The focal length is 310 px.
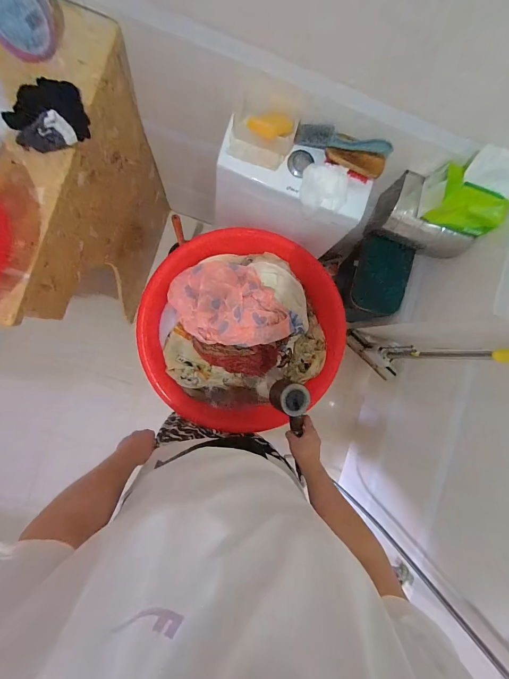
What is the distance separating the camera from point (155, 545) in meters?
0.251

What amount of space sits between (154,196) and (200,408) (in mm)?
767

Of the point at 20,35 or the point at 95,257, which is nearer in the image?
the point at 20,35

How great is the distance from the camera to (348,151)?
0.651m

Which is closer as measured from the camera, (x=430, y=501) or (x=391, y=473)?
(x=430, y=501)

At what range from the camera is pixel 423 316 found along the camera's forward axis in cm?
92.3

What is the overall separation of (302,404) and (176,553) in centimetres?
45.5

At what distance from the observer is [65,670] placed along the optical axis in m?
0.172

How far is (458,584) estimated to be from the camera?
2.543 ft

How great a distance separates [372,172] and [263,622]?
766 millimetres

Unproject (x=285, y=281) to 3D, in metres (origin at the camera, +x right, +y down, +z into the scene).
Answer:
(0.086, -0.160, 0.847)

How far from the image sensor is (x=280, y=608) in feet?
0.755

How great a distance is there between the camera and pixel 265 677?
188 millimetres

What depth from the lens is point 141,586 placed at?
21.8 centimetres

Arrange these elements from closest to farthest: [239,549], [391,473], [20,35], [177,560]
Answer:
1. [177,560]
2. [239,549]
3. [20,35]
4. [391,473]

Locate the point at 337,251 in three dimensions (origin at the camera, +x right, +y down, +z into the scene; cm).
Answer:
(31.1, -33.1, 114.2)

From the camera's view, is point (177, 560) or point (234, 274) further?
point (234, 274)

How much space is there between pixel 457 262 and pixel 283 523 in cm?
80.0

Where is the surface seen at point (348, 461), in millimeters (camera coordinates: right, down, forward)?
(442, 575, 1438)

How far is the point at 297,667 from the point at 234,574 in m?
0.071

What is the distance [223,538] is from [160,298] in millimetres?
634

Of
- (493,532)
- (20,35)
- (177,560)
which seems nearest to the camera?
(177,560)

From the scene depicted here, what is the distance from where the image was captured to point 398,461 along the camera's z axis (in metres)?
1.130
